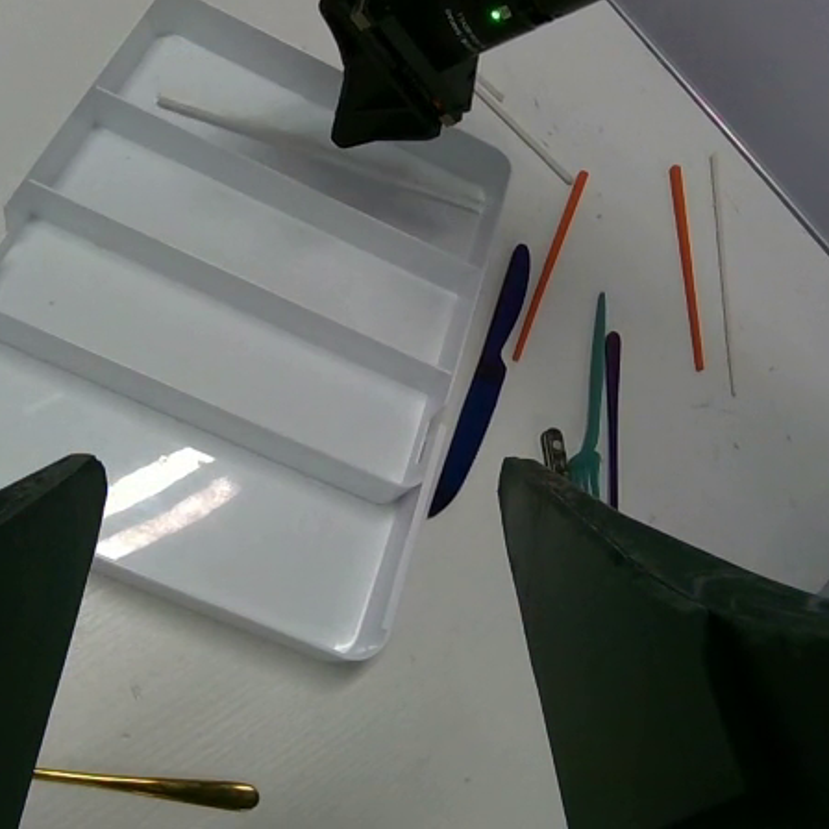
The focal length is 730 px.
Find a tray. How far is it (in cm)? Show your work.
Location: (221, 302)
Opposite edges: (5, 227), (445, 404)
Span in the image = √((445 − 5)² + (404 − 227)²) = 474 px
Physical span ≈ 27.0 cm
Depth = focal length × physical span / span in the image = 730 × 27.0 / 474 = 41.6 cm
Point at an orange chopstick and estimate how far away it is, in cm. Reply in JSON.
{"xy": [583, 176], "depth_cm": 56.6}
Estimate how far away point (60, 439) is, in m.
0.378
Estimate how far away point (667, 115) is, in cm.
62.9
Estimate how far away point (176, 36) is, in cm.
50.1
